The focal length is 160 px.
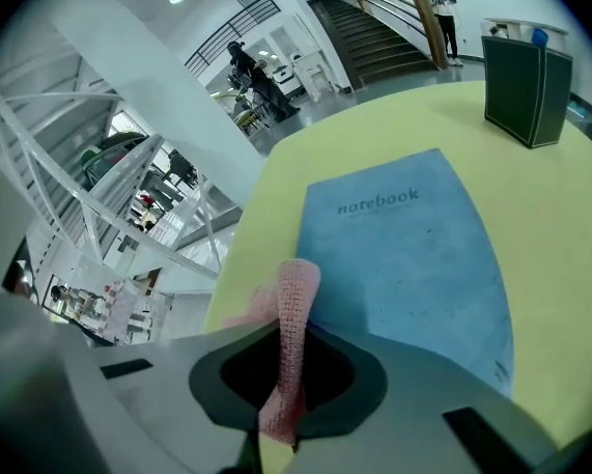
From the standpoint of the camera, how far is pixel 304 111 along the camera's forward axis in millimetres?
2082

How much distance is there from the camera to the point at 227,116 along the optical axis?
2.259 feet

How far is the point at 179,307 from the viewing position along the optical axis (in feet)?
4.79

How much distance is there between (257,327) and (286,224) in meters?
0.13

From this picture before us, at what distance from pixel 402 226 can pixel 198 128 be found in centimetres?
86.3

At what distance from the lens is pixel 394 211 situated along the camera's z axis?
0.12 m

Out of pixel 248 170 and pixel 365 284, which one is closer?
pixel 365 284

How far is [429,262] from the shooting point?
0.274 feet

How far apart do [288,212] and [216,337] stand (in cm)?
16.0

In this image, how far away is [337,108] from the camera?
5.001ft

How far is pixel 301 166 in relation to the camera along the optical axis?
0.25 metres

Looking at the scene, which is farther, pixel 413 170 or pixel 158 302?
pixel 158 302

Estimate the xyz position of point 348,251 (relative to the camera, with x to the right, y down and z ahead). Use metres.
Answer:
(0.042, 0.011, 0.120)

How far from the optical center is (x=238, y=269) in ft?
0.62

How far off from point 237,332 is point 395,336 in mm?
92

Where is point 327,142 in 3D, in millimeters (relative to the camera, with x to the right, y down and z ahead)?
(55, -165, 251)

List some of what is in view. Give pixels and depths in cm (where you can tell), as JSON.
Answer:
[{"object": "blue notebook", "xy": [416, 251], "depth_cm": 9.2}, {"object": "black box", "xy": [525, 90]}, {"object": "pink cloth", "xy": [294, 303], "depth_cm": 9.5}]
